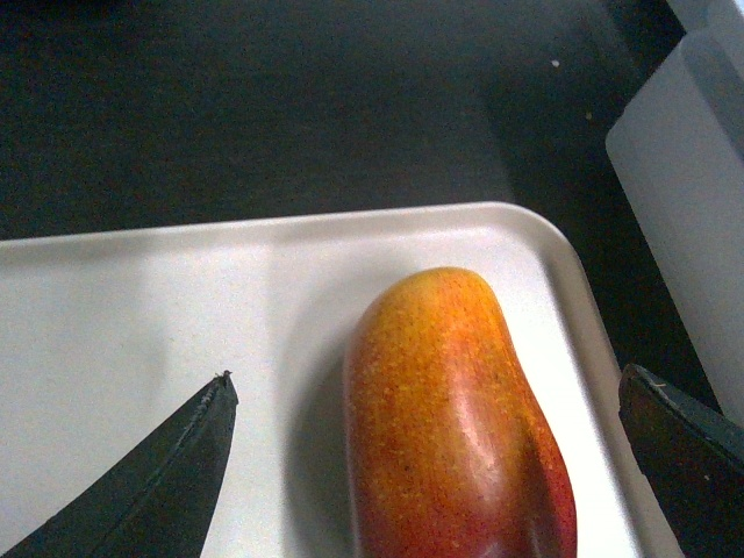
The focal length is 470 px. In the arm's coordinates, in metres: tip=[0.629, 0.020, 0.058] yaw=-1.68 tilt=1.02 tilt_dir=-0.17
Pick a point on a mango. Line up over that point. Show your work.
Mango: at (453, 420)
Going straight down, the gripper lands at: (414, 413)
Offset right in the image ≈ 0.009 m
Offset up in the image ≈ -0.002 m
Image right, in the arm's axes = (cos(yaw), sin(yaw)) = (cos(-1.68), sin(-1.68)) = (-0.109, -0.994)
Image up, in the arm's axes = (-sin(yaw), cos(yaw)) = (0.994, -0.109)
Move = offset right × image right + offset up × image up = 0.009 × (-0.109, -0.994) + (-0.002) × (0.994, -0.109) = (-0.003, -0.009) m
New position = tip + move = (0.629, 0.020) + (-0.003, -0.009) = (0.626, 0.011) m
Distance to move = √((-0.003)² + (-0.009)²) = 0.009 m
Lined up before the move (within 0.02 m)? 0.009 < 0.02, so yes
